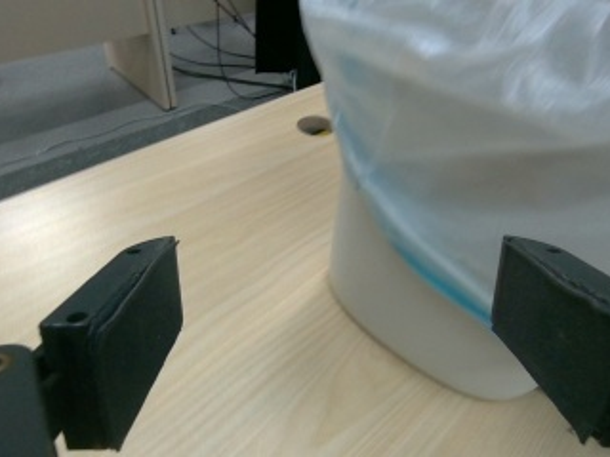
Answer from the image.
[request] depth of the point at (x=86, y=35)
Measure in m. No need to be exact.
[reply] The estimated depth of the point at (x=86, y=35) from the camera is 1.40 m.
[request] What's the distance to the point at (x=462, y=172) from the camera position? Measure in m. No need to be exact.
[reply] From the viewpoint of this photo, the point at (x=462, y=172) is 0.19 m away.
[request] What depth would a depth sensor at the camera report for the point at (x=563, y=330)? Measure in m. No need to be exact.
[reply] The scene depth at the point at (x=563, y=330) is 0.07 m.
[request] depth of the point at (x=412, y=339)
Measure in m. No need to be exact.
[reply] The scene depth at the point at (x=412, y=339) is 0.28 m.
